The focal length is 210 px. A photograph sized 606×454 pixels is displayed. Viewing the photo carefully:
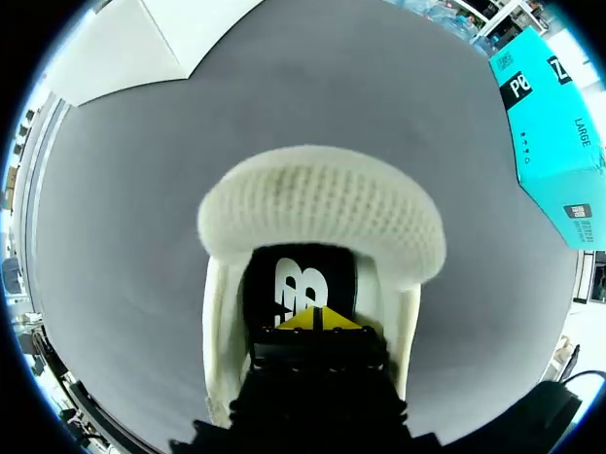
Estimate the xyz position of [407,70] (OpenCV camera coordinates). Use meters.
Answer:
(0.106, -0.169, 0.149)

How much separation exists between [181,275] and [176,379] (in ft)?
0.39

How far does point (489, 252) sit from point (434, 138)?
127 mm

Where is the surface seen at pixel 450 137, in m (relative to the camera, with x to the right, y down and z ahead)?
(0.140, -0.089, 0.145)

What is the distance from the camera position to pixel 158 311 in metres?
0.14

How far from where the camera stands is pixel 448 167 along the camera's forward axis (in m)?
0.14

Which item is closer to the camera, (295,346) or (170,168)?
(295,346)

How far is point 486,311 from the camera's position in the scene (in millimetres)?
138

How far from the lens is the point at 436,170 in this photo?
0.469 ft

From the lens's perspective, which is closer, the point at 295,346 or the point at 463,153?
the point at 295,346

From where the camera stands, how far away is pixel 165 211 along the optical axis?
139mm

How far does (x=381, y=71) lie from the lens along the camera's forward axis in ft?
0.48

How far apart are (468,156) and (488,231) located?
3.14 inches

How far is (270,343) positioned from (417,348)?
0.475ft

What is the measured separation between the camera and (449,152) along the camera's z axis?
14.4 centimetres

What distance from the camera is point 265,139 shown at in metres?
0.14

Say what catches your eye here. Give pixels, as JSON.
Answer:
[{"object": "insole", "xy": [299, 280]}]
